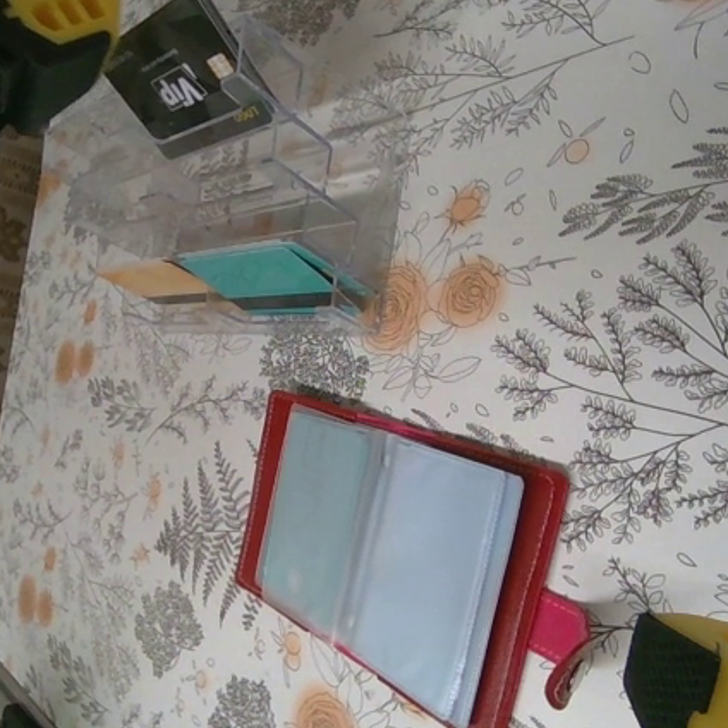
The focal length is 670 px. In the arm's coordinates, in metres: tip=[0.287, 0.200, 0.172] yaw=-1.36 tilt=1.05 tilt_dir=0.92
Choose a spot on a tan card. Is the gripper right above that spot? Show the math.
Tan card: at (148, 280)
Going straight down, the gripper lands at: (705, 606)
Offset right in the picture: about -0.257 m
Offset up in the picture: about 0.185 m
Picture right, in the arm's axes = (cos(yaw), sin(yaw)) = (cos(-1.36), sin(-1.36)) = (0.209, -0.978)
Picture up, in the arm's axes = (-sin(yaw), cos(yaw)) = (0.978, 0.209)
Move = offset right * picture right + offset up * picture up = -0.257 * (0.209, -0.978) + 0.185 * (0.978, 0.209) = (0.127, 0.290) m
New position = tip + move = (0.287, 0.200) + (0.127, 0.290) = (0.414, 0.490) m
Length of the move = sqrt(0.127^2 + 0.290^2) = 0.317 m
Lined up (within 0.02 m)? 0.317 >= 0.02, so no
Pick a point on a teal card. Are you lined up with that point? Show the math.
Teal card: at (254, 275)
Going straight down, the gripper lands at: (705, 606)
Offset right in the picture: about -0.156 m
Offset up in the picture: about 0.151 m
Picture right, in the arm's axes = (cos(yaw), sin(yaw)) = (cos(-1.36), sin(-1.36)) = (0.209, -0.978)
Picture up, in the arm's axes = (-sin(yaw), cos(yaw)) = (0.978, 0.209)
Move = offset right * picture right + offset up * picture up = -0.156 * (0.209, -0.978) + 0.151 * (0.978, 0.209) = (0.115, 0.184) m
New position = tip + move = (0.287, 0.200) + (0.115, 0.184) = (0.402, 0.384) m
Length of the move = sqrt(0.115^2 + 0.184^2) = 0.217 m
Lined up (within 0.02 m)? 0.217 >= 0.02, so no
